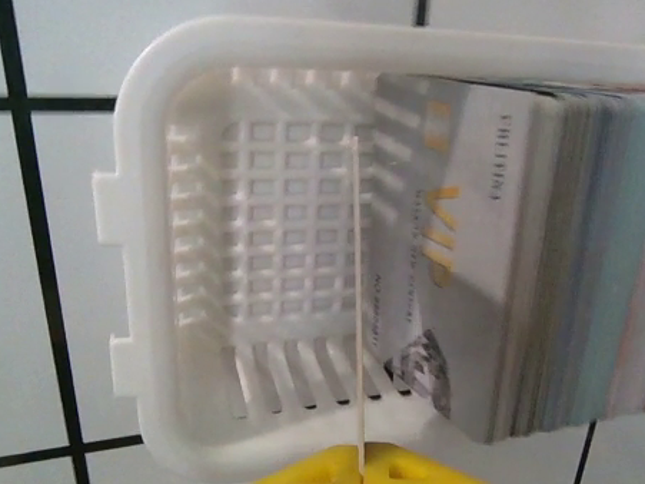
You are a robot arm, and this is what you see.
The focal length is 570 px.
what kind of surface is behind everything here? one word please tiles
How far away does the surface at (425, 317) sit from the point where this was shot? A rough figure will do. 6 in
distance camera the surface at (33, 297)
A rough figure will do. 6 in
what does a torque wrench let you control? it lets you control how tightly a bolt or nut is fastened.
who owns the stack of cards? can't tell from a photo
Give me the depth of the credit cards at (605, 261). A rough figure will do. 5 in
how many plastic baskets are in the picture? there's just one basket.
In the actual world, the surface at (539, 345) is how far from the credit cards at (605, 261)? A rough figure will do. 1 in
